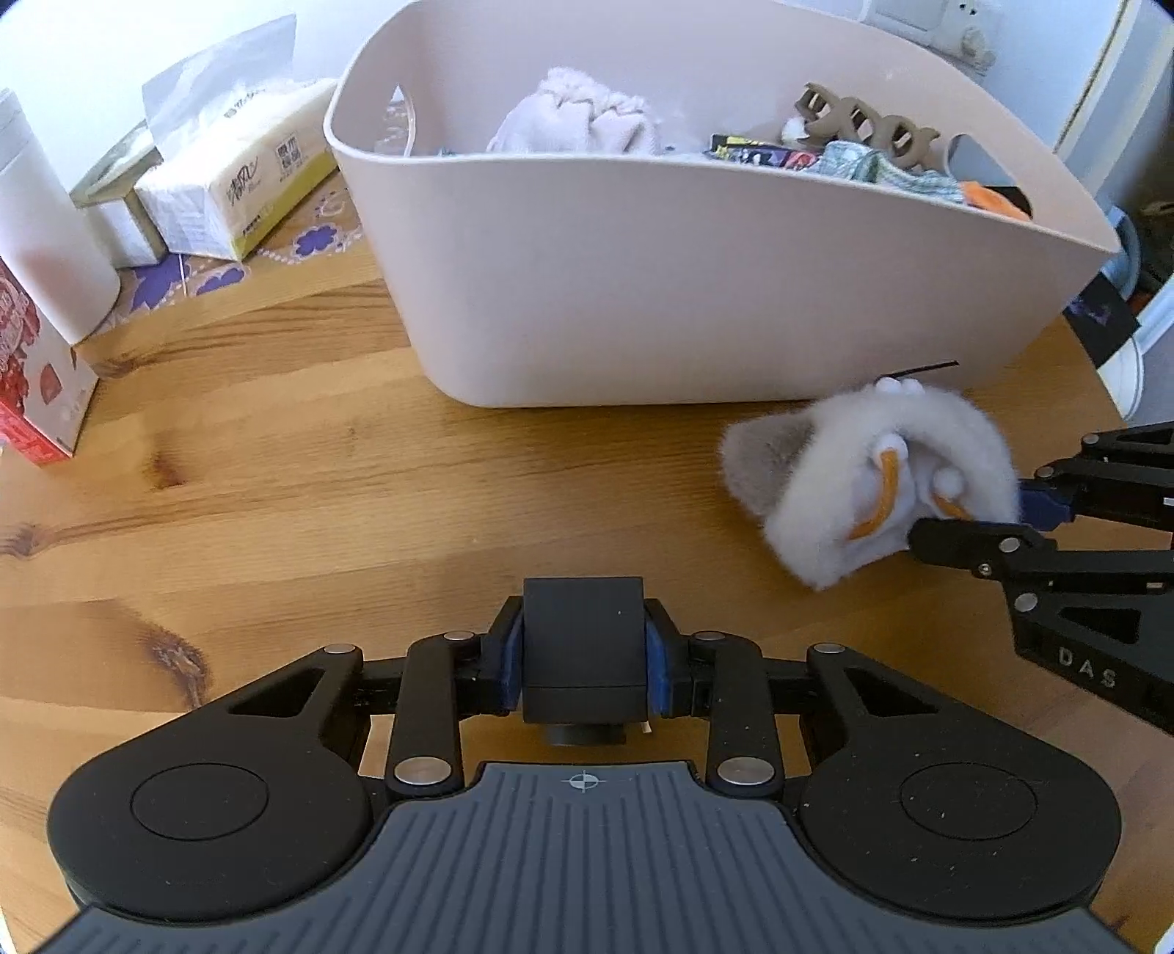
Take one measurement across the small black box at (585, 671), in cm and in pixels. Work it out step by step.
Actual size ~ 3.7 cm
Edge pixels: (585, 577), (585, 729)
Size in the image = 729 - 577 = 152 px
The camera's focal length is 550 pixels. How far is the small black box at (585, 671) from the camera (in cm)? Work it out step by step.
Depth = focal length * actual size / size in the image = 550 * 3.7 / 152 = 13.4 cm
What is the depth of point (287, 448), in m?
0.20
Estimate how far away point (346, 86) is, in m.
0.12
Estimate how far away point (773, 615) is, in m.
0.18
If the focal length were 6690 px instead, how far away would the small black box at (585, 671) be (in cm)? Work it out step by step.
Depth = focal length * actual size / size in the image = 6690 * 3.7 / 152 = 162.8 cm
